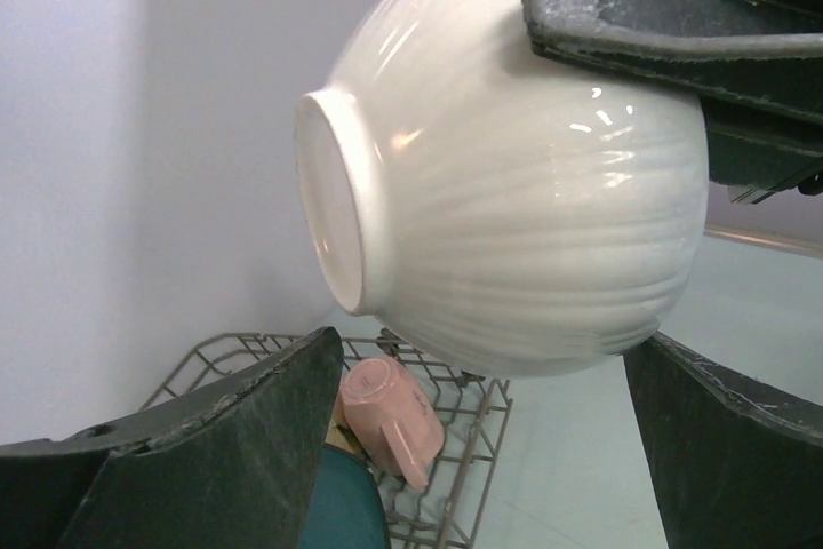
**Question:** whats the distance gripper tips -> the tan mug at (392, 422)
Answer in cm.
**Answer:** 34.3 cm

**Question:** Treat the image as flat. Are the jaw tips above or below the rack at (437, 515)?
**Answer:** above

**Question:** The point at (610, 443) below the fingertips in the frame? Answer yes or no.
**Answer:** yes

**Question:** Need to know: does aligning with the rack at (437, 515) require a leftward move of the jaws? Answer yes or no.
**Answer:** yes

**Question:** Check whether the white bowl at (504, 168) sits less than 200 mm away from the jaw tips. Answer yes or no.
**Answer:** yes

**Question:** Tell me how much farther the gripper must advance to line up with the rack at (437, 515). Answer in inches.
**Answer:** 1.6 in

